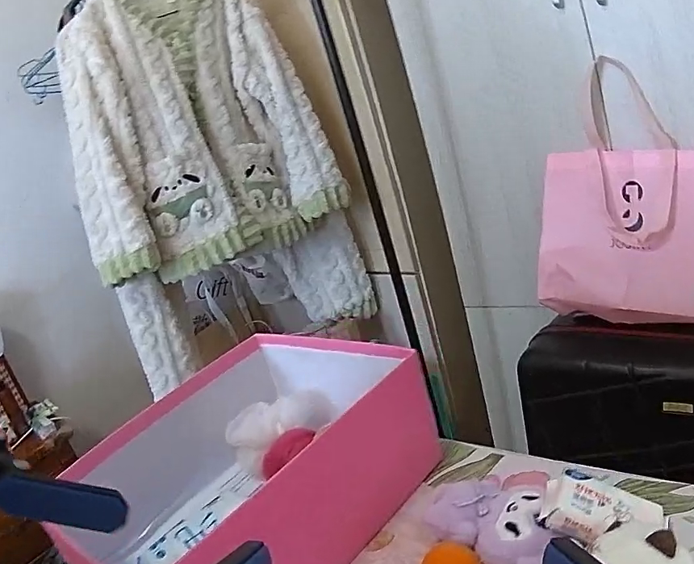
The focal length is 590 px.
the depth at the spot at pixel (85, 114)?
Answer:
103.8 cm.
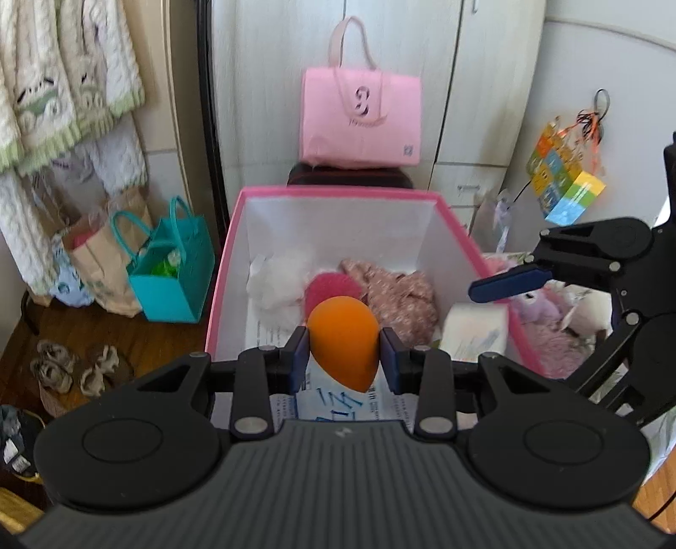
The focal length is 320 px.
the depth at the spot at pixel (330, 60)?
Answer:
74.2 cm.
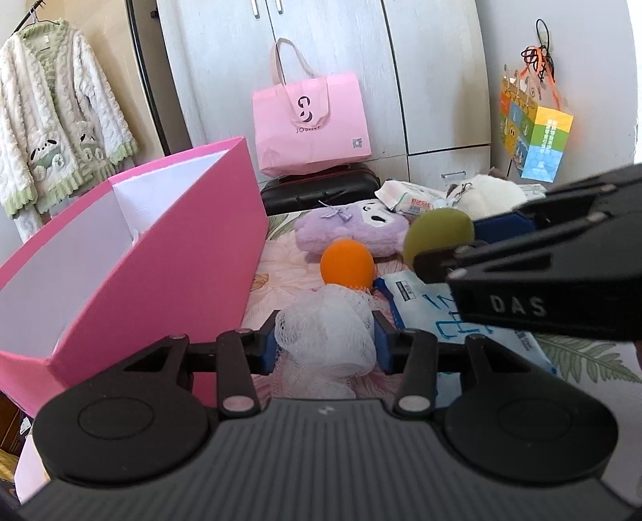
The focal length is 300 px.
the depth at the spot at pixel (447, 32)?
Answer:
73.4 cm.
